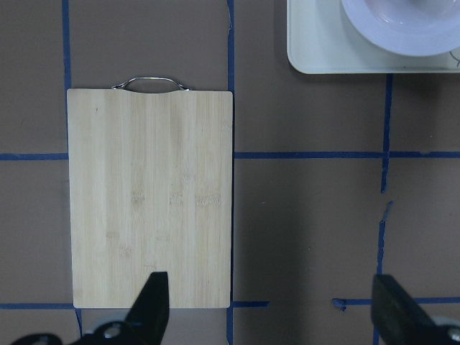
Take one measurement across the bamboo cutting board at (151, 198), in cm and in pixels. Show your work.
Actual span ≈ 24.6 cm
Opposite edges: (70, 198), (231, 198)
Apparent span = 231 − 70 = 161 px
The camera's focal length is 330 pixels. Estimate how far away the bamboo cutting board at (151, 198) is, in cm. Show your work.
Depth = focal length × actual span / apparent span = 330 × 24.6 / 161 = 50.4 cm
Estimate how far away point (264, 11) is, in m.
0.494
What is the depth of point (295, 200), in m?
0.524
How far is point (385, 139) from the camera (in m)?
0.517
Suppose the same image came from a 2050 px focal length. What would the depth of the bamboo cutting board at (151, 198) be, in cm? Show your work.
Depth = focal length × actual span / apparent span = 2050 × 24.6 / 161 = 313.2 cm
